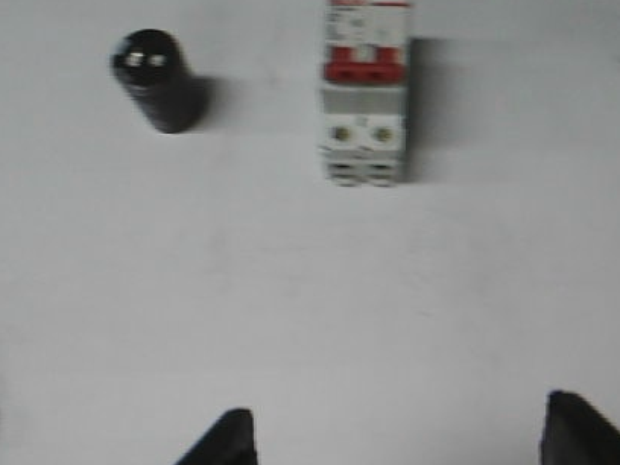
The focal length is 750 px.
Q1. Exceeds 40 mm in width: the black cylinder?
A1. no

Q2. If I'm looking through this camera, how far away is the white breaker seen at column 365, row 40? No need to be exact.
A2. 299 mm

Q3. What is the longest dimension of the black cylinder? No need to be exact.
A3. 49 mm

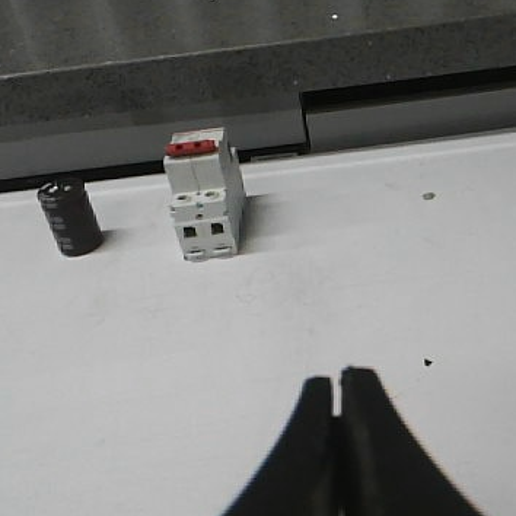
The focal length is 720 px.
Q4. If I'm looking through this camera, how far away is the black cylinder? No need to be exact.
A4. 469 mm

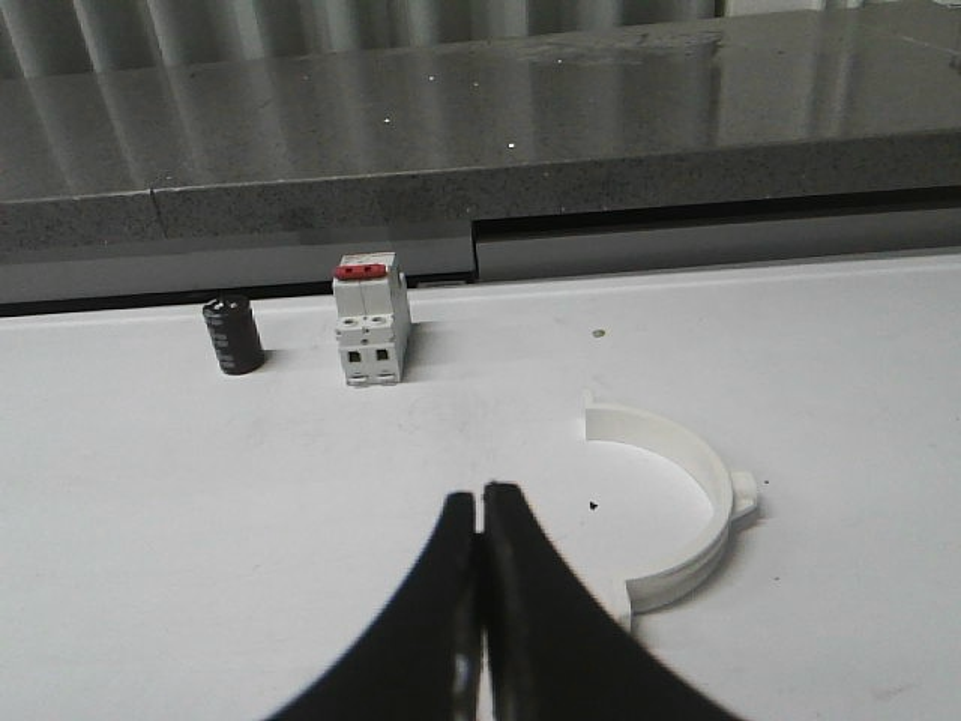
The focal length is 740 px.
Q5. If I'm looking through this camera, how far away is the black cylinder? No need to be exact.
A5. 476 mm

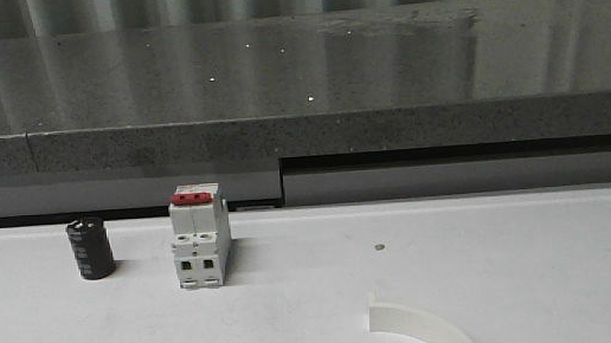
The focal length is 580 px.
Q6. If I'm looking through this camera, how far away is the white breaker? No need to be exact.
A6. 451 mm

